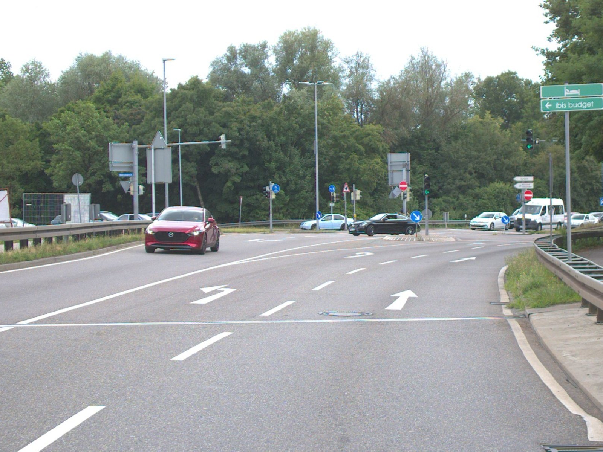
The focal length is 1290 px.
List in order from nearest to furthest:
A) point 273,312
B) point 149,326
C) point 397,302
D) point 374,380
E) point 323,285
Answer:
point 374,380 < point 149,326 < point 273,312 < point 397,302 < point 323,285

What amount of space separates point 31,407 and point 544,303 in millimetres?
11553

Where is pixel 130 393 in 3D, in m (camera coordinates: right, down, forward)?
(-1.36, 1.32, 10.26)

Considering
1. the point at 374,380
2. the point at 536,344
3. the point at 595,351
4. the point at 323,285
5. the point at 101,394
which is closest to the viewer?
the point at 101,394

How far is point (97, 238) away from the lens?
129 ft

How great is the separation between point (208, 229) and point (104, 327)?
2372cm

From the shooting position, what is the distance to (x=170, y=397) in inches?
400

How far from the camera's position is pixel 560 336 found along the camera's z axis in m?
15.3

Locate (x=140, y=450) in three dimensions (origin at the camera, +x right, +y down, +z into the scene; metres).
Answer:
(-1.00, 1.38, 8.00)

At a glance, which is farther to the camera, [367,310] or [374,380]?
[367,310]

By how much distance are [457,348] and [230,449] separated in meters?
6.74

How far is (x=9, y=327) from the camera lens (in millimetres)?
15527

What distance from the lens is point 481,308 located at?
66.8ft

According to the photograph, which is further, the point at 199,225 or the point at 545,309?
the point at 199,225

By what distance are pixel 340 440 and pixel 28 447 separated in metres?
2.03

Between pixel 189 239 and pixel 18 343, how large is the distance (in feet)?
83.0

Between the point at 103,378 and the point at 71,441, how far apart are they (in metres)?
3.03

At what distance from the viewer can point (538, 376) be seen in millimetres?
11881

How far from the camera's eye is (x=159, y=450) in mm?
7981

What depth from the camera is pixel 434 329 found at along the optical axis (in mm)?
16764

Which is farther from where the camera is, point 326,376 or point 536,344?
point 536,344

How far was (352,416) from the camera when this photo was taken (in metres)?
9.45

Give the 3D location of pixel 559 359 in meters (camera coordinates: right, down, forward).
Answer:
(2.69, 1.38, 13.44)
